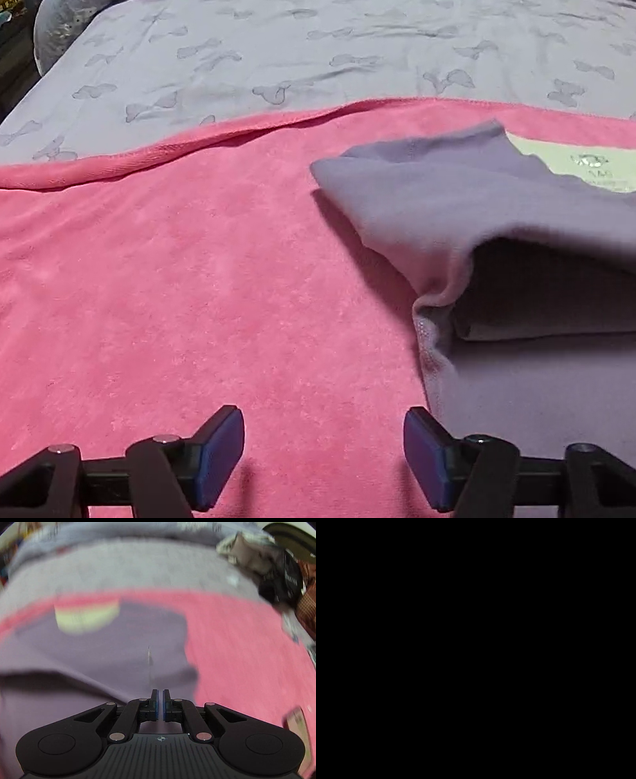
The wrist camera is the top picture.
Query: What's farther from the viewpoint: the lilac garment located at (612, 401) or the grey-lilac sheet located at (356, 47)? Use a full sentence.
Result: As for the lilac garment located at (612, 401) and the grey-lilac sheet located at (356, 47), the farther away is the grey-lilac sheet.
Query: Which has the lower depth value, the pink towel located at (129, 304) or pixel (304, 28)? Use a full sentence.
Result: Of pixel (304, 28) and the pink towel located at (129, 304), the one nearer the lens is the pink towel located at (129, 304).
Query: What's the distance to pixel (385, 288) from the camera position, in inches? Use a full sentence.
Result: Looking through the camera, pixel (385, 288) is about 9.2 inches away.
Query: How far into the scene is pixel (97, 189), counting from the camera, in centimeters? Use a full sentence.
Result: The camera sees pixel (97, 189) at a depth of 31.7 centimeters.
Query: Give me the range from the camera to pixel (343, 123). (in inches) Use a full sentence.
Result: Relative to the camera, pixel (343, 123) sits at a depth of 13.9 inches.
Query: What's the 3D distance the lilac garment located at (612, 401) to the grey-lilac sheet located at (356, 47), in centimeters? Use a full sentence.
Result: The segment joining the lilac garment located at (612, 401) and the grey-lilac sheet located at (356, 47) has a length of 41.7 centimeters.
